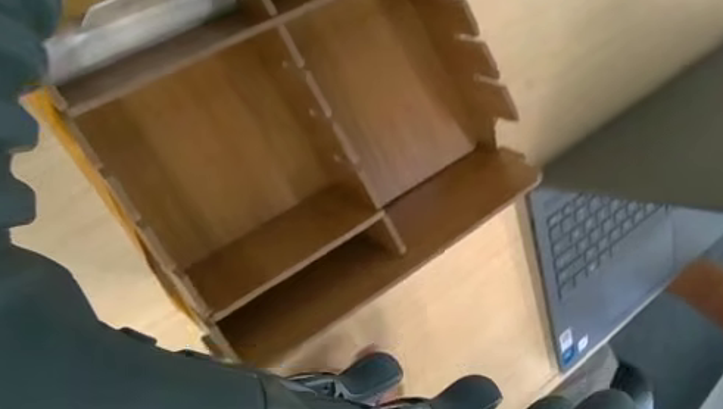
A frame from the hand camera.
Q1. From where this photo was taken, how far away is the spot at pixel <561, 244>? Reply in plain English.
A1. Depth: 0.580 m.

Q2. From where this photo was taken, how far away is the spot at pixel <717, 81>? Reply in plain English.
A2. Depth: 0.538 m.

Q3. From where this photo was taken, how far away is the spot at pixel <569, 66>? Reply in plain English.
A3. Depth: 0.521 m.

